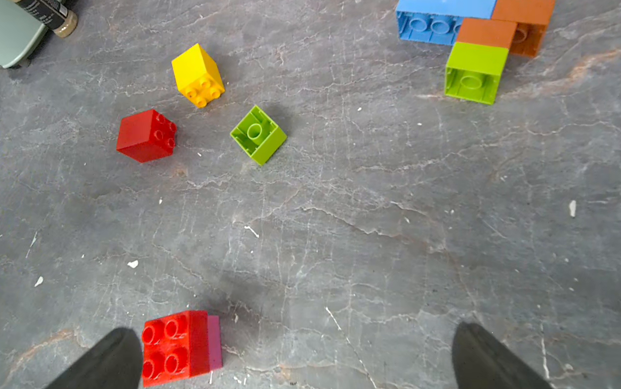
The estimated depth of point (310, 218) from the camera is 0.250 m.
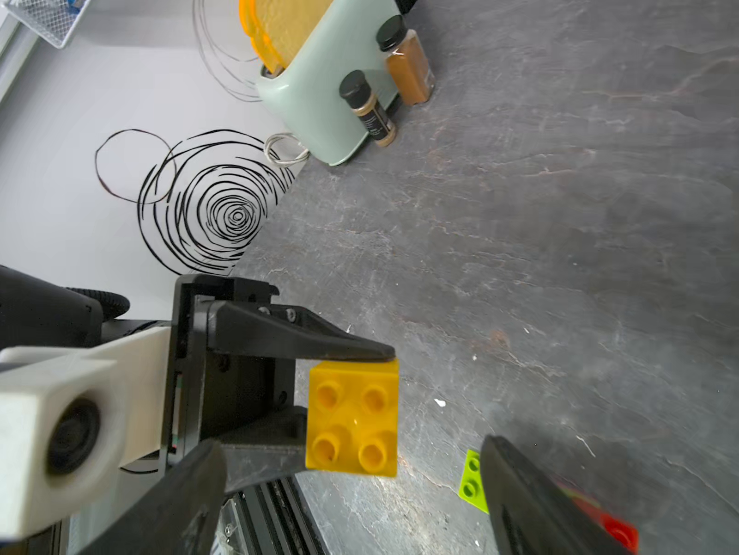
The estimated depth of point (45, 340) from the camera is 0.138 m.
